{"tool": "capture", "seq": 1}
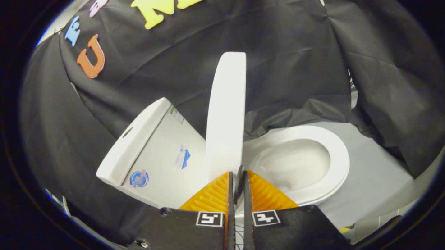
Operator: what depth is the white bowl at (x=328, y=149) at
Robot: Looks like 37.5 cm.
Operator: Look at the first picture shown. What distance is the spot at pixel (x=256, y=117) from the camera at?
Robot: Approximately 117.5 cm.
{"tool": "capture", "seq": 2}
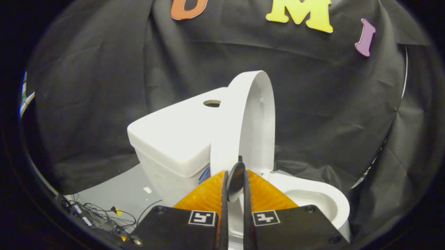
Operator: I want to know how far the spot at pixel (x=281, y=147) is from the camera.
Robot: It's 107.5 cm away.
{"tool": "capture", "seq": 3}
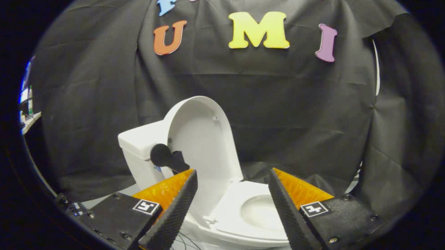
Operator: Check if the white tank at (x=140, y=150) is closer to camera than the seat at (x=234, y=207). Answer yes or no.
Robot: yes
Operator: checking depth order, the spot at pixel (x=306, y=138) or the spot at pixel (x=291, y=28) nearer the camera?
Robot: The spot at pixel (x=291, y=28), I think.
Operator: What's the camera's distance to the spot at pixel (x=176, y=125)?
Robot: The depth is 35.1 cm.
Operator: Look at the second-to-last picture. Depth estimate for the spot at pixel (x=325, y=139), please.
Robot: Maybe 87.1 cm.
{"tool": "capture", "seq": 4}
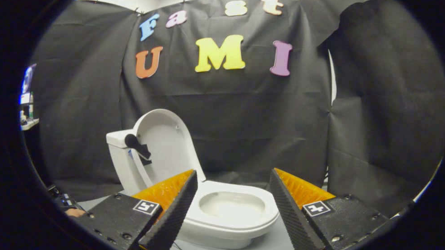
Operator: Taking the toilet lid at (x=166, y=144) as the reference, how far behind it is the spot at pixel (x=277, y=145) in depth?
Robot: Close to 48.4 cm.
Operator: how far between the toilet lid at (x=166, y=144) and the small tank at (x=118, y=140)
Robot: Approximately 25.8 cm.
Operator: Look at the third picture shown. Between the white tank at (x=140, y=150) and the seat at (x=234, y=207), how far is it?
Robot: Around 40.8 cm.
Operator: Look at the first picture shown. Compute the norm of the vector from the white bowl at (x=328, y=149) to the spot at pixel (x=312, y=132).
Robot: Around 10.5 cm.
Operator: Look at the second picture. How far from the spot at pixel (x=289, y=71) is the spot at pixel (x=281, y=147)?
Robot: It's about 66.9 cm.
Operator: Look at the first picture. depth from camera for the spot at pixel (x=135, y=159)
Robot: 29.0 cm, roughly.
